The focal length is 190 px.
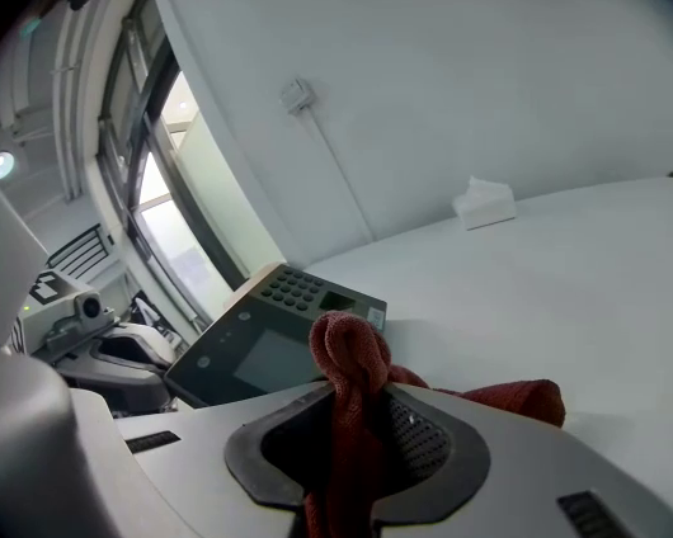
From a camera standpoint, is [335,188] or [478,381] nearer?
[478,381]

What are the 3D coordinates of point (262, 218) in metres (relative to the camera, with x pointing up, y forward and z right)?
(0.197, 0.730, -0.288)

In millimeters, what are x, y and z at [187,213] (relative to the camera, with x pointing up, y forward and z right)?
(464, 1359, -1201)

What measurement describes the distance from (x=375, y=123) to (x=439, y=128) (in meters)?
0.163

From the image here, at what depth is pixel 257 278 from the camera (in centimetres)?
73.0

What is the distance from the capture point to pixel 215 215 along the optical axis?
4.599 ft

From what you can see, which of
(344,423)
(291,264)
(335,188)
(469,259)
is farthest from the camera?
(291,264)

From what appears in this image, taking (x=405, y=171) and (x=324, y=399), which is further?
(x=405, y=171)

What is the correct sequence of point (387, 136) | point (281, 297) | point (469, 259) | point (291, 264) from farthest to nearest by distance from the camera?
1. point (291, 264)
2. point (387, 136)
3. point (469, 259)
4. point (281, 297)

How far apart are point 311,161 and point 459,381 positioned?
2.067ft

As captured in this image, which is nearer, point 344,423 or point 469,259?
point 344,423

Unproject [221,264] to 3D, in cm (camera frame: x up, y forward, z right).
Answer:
(5.1, 148.9, -94.5)

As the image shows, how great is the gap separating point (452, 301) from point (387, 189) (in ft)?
1.365

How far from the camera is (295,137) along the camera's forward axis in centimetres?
54.0

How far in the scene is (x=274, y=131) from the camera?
1.807 ft

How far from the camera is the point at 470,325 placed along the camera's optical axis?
0.142 m

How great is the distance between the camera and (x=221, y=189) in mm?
1244

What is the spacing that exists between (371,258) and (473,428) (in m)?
0.410

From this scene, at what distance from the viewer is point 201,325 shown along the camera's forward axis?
2887 mm

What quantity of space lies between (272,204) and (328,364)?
0.694 meters

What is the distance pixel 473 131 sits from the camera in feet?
1.138

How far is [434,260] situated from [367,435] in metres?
0.261

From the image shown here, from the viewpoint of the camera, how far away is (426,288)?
227 mm
